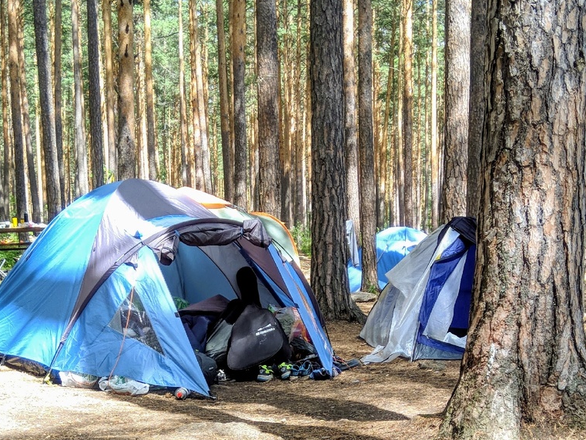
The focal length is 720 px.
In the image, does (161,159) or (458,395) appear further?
(161,159)

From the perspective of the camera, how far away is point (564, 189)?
12.0 feet

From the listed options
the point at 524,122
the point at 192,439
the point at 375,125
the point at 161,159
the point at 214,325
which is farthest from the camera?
the point at 161,159

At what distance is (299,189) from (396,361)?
21842 mm

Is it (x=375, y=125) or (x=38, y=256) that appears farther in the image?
(x=375, y=125)

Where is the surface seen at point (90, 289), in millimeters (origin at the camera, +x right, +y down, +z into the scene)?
(-1836, 628, 6537)

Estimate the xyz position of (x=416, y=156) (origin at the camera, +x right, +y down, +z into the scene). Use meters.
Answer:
(6.74, -3.48, 39.25)

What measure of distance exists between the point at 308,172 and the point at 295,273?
27.1m

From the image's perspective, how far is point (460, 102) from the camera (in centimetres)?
1046

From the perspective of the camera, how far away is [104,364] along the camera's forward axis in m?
6.35

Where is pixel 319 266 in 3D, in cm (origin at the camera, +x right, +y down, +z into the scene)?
(34, 58, 911)

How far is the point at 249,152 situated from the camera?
1619 inches

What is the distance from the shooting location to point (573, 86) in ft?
12.0

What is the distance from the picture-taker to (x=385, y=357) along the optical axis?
7.60 metres

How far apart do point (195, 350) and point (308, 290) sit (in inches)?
57.1

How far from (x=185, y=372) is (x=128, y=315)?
737mm

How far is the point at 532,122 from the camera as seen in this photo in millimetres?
3638

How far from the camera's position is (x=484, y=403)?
371 cm

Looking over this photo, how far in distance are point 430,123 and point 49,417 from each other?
2283cm

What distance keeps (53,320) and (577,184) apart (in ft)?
16.1

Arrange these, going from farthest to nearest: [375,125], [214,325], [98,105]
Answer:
1. [375,125]
2. [98,105]
3. [214,325]

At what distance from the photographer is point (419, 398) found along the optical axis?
5.77m

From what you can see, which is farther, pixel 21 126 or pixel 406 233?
pixel 21 126
